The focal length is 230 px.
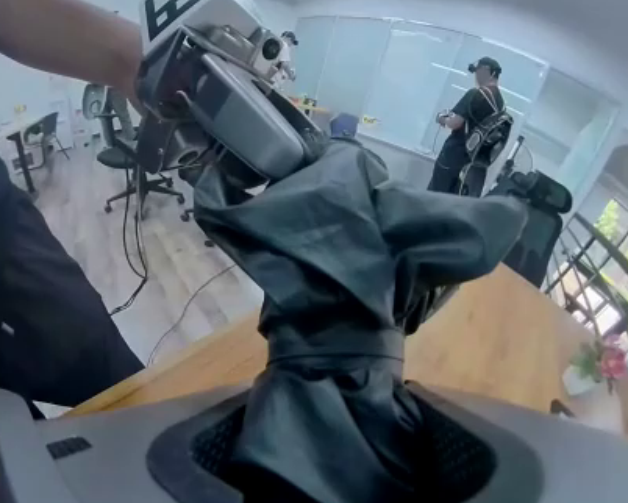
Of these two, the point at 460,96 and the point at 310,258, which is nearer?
the point at 310,258

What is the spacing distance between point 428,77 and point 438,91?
24.4 centimetres

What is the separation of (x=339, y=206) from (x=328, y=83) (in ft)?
15.035

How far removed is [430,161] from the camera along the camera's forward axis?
6.954ft

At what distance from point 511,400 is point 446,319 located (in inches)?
7.35

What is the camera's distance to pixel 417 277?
9.9 centimetres

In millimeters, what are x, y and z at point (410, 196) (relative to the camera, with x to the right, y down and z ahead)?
(45, -27, 104)

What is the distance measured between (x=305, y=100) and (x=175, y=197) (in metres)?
2.881

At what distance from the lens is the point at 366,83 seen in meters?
3.212

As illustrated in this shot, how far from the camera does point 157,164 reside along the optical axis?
0.561 feet

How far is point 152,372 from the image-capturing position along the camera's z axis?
0.785 feet

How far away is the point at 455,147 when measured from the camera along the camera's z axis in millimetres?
1611

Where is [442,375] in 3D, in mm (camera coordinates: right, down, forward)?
(192, 188, 296)

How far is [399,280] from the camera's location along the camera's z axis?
0.100 meters

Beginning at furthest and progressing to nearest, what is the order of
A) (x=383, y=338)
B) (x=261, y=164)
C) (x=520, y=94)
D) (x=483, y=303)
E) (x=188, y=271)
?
1. (x=520, y=94)
2. (x=188, y=271)
3. (x=483, y=303)
4. (x=261, y=164)
5. (x=383, y=338)

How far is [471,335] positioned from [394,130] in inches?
138.07

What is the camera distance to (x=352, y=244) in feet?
0.335

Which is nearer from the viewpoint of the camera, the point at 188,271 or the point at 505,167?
the point at 188,271

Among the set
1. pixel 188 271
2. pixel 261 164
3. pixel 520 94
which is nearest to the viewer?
pixel 261 164

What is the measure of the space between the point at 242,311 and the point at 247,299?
0.296ft

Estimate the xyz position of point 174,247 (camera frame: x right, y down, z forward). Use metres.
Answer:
(-0.940, -0.036, 1.494)

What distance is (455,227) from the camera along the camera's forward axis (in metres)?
0.094

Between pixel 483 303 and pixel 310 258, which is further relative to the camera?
pixel 483 303
